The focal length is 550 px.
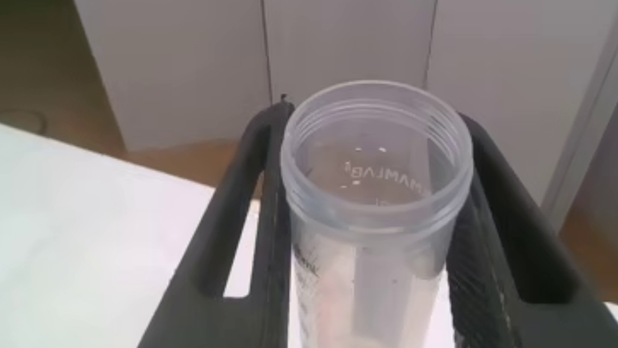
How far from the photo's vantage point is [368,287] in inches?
4.22

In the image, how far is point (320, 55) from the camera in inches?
51.42

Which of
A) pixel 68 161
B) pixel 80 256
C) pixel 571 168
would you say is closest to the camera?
pixel 80 256

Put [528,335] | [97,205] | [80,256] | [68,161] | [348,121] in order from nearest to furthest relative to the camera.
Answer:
[528,335] → [348,121] → [80,256] → [97,205] → [68,161]

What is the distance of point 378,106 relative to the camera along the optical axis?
0.383ft

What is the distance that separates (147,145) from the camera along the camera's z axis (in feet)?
4.931

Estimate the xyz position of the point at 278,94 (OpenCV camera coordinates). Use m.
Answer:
(-0.081, -0.211, 1.465)

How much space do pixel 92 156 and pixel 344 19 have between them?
0.856 metres

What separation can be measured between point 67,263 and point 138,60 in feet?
3.301

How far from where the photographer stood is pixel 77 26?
2059 mm

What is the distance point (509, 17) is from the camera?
2.964ft

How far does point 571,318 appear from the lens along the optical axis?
0.246ft

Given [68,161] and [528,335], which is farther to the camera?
[68,161]

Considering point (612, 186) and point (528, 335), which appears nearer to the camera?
point (528, 335)

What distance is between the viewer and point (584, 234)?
1253 millimetres

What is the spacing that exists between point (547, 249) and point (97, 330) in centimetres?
33.1

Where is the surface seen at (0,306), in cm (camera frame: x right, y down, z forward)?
(-20.4, 8.7, 37.1)

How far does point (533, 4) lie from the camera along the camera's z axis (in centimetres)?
84.3

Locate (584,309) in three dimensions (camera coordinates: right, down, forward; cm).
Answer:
(3.8, 1.9, 7.6)

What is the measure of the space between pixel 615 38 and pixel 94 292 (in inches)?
28.27

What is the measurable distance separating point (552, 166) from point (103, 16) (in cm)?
97.0

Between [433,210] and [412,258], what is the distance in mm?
11
